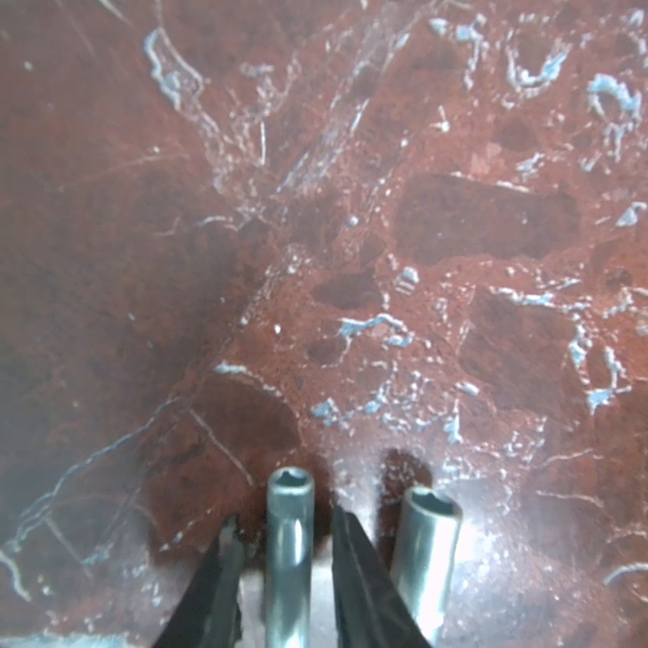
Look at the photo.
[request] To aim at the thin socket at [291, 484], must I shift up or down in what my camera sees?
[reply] up
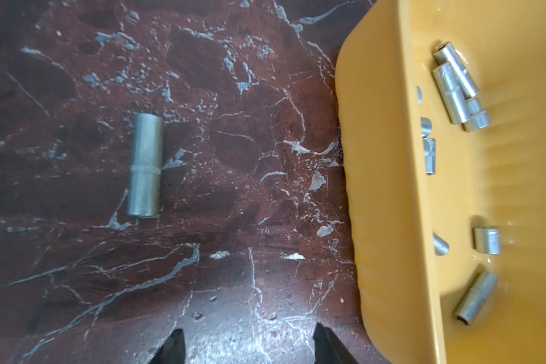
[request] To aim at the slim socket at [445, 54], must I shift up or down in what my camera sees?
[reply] up
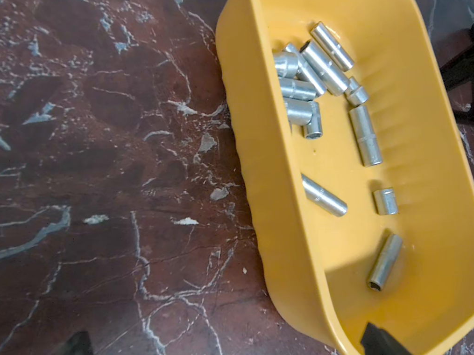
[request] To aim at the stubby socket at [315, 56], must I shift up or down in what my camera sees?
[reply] up
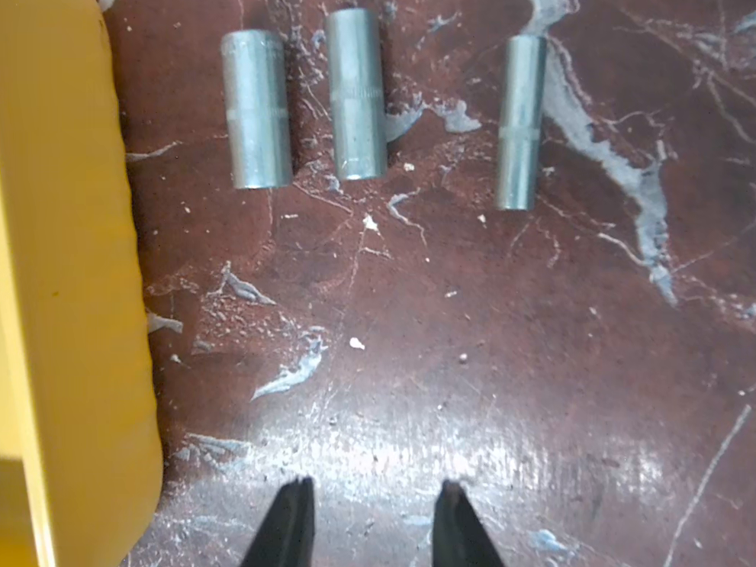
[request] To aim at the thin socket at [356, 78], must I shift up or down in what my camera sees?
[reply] up
